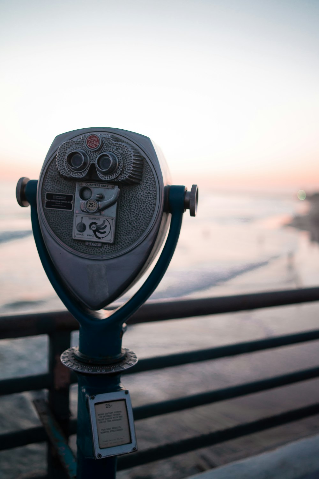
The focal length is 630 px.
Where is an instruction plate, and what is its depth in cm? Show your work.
Pixel: (112, 424)
Endpoints: (109, 392), (114, 455)
Apparent size = sqrt((114 - 109)^2 + (455 - 392)^2) = 63 px
True size: about 13.9 cm
Depth = focal length * true size / apparent size = 630 * 13.9 / 63 = 139.0 cm
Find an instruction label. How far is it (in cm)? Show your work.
Pixel: (112, 423)
Endpoints: (110, 401), (114, 445)
Apparent size = sqrt((114 - 110)^2 + (445 - 401)^2) = 44 px
True size: about 9.9 cm
Depth = focal length * true size / apparent size = 630 * 9.9 / 44 = 141.8 cm
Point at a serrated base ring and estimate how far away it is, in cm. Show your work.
Pixel: (97, 368)
Endpoints: (61, 361), (135, 363)
Apparent size = sqrt((135 - 61)^2 + (363 - 361)^2) = 74 px
True size: about 16.9 cm
Depth = focal length * true size / apparent size = 630 * 16.9 / 74 = 143.9 cm
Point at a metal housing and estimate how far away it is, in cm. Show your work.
Pixel: (130, 226)
Endpoints: (91, 308), (117, 129)
Apparent size = sqrt((117 - 91)^2 + (308 - 129)^2) = 181 px
True size: about 40.6 cm
Depth = focal length * true size / apparent size = 630 * 40.6 / 181 = 141.3 cm
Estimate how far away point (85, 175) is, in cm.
140.2
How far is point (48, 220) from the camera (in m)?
1.444
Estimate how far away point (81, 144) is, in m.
1.411
